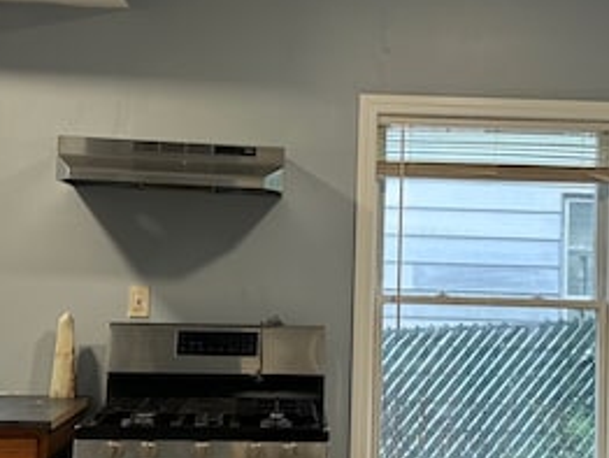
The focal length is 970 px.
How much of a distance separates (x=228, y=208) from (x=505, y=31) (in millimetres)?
1196

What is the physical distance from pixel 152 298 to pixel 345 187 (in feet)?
2.60

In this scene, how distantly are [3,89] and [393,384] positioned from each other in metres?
1.75

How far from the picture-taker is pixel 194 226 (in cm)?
348

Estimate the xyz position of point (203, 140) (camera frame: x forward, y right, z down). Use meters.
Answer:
(3.49, -0.36, -0.31)

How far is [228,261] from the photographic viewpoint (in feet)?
11.4

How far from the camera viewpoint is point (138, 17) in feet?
11.6

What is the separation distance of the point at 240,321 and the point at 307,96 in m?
0.85

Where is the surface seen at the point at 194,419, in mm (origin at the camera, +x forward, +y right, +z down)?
(3004, -338, 587)

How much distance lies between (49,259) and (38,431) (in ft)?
2.54

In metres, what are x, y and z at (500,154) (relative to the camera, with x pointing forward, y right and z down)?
(3.54, 0.72, -0.27)

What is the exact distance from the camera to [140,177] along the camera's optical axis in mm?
3104

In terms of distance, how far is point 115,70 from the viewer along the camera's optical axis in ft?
11.5

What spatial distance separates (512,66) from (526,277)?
0.78 m

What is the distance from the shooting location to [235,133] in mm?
3505

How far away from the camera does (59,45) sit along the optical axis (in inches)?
138

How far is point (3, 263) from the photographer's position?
3472 mm

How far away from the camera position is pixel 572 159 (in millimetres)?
3548
